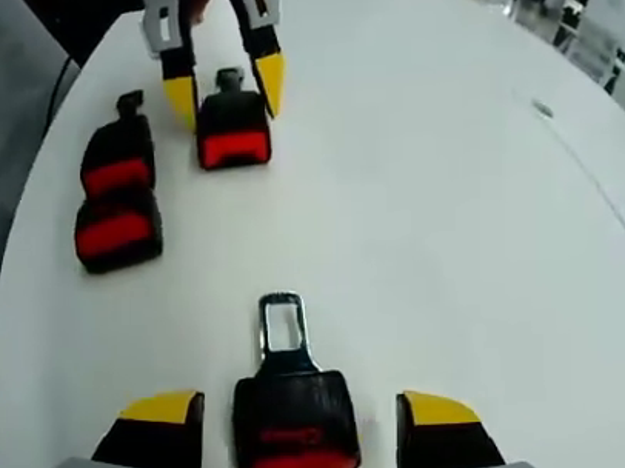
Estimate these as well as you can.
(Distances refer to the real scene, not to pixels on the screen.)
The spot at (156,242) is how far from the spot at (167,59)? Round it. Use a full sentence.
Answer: Taking depth into account, the spot at (167,59) and the spot at (156,242) are 5 inches apart.
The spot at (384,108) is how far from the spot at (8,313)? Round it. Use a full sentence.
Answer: Taking depth into account, the spot at (8,313) and the spot at (384,108) are 14 inches apart.
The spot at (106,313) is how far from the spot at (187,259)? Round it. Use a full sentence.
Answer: Taking depth into account, the spot at (187,259) and the spot at (106,313) are 2 inches apart.
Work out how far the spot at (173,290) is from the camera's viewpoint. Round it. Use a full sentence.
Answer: The spot at (173,290) has a depth from the camera of 7 inches.
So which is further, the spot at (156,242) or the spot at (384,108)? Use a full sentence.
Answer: Given the spot at (156,242) and the spot at (384,108), the farther one from the lens is the spot at (384,108).
